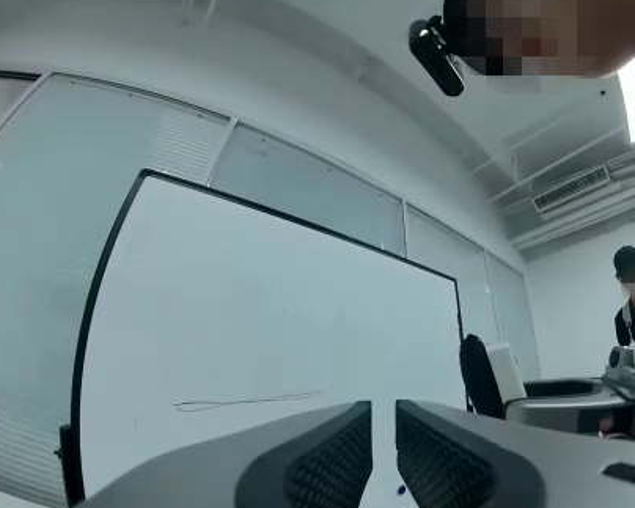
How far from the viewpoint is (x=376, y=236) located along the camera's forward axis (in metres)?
1.237

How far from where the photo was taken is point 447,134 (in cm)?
189.0

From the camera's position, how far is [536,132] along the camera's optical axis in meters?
1.514

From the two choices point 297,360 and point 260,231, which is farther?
point 260,231

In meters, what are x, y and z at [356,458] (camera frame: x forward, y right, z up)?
(0.076, 0.011, -0.084)

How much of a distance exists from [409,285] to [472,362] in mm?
624

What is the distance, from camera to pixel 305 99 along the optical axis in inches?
52.57

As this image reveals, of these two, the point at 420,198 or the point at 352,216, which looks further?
the point at 420,198

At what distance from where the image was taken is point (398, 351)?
653 millimetres

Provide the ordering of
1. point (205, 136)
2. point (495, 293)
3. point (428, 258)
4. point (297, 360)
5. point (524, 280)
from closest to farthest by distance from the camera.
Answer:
point (297, 360), point (205, 136), point (428, 258), point (495, 293), point (524, 280)

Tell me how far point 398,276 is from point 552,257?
261.1 centimetres

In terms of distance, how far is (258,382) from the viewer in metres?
0.476

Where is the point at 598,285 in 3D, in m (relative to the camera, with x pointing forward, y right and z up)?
(1.352, 2.833, -0.206)

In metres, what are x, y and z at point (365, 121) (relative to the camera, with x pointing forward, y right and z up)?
(1.511, 0.281, 0.896)

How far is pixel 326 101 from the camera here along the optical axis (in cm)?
140.9

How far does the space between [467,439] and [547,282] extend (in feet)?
10.161

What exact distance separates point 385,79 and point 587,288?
284.9 centimetres

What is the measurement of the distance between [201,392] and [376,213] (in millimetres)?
1148

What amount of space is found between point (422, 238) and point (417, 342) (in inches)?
34.59

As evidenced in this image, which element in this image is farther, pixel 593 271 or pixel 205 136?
pixel 593 271

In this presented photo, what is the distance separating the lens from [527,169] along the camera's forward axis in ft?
6.102

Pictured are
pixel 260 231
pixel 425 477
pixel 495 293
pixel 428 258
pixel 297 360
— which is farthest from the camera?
pixel 495 293

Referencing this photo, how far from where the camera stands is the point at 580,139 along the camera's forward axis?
4.350 ft
